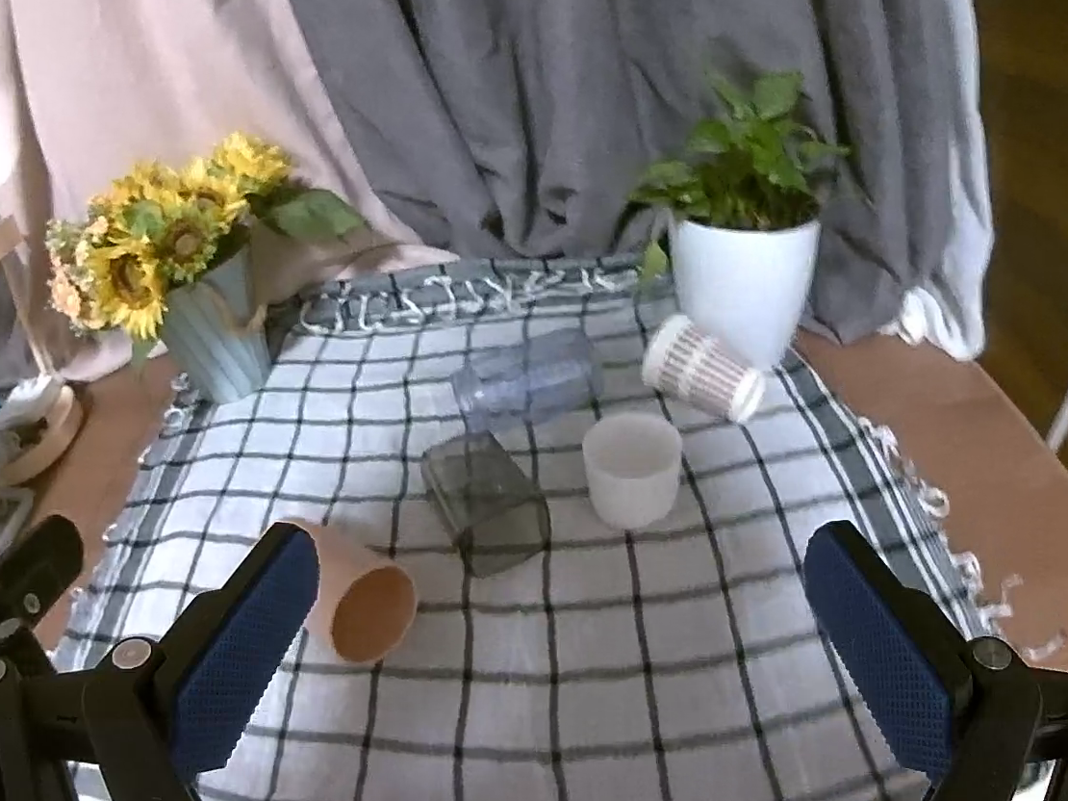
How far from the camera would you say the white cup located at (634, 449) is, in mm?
404 mm
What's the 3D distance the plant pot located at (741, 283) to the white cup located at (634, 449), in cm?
18.3 cm
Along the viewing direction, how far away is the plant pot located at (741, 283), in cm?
48.8 cm
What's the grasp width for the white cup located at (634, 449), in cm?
6.2 cm
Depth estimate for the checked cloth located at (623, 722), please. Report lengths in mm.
296 mm
